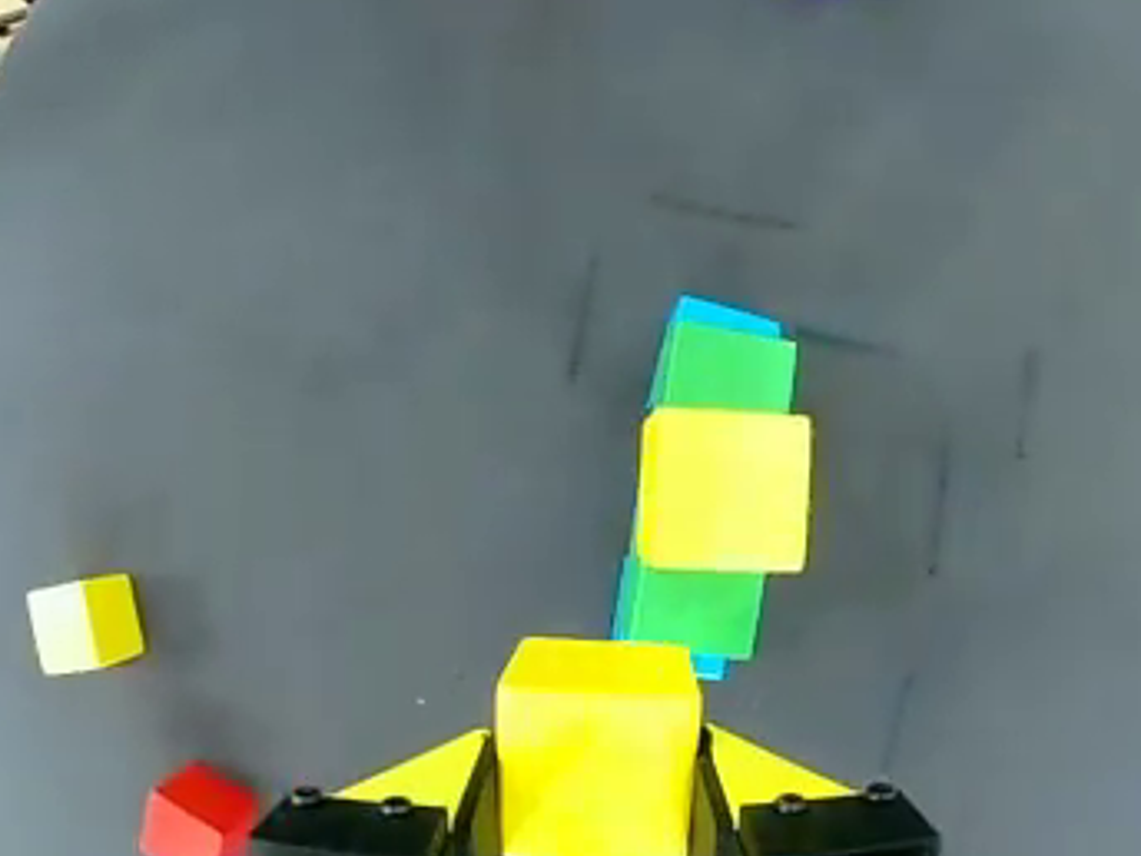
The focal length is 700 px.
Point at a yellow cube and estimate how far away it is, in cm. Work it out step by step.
Pixel: (724, 476)
Endpoints: (641, 487), (807, 494)
Span in the image = √((807 - 641)² + (494 - 487)²) = 166 px
Real span ≈ 3.2 cm
Depth = focal length × real span / span in the image = 700 × 3.2 / 166 = 13.5 cm
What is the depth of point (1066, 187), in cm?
23.0
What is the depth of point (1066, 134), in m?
0.23
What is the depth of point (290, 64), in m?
0.21
